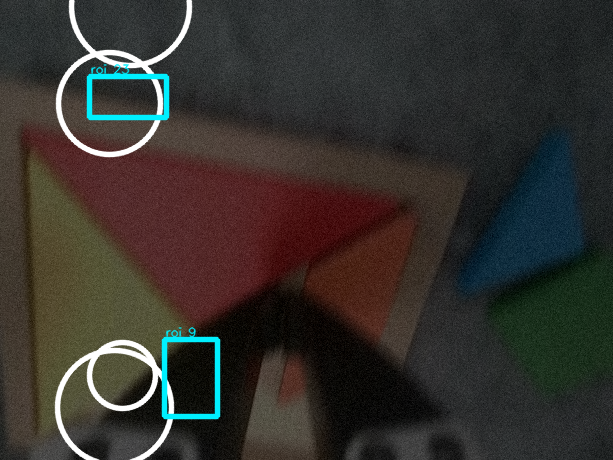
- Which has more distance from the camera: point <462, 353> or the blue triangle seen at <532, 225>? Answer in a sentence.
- It's point <462, 353>.
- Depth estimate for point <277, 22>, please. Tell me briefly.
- Approximately 0.105 metres.
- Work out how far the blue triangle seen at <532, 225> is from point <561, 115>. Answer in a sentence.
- I'd say 0.028 metres.
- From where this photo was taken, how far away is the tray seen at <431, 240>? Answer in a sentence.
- The camera is 0.116 metres from the tray seen at <431, 240>.
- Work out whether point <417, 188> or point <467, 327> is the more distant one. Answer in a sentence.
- Point <467, 327> is the more distant one.
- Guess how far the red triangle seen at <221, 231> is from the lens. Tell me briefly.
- Close to 0.118 metres.
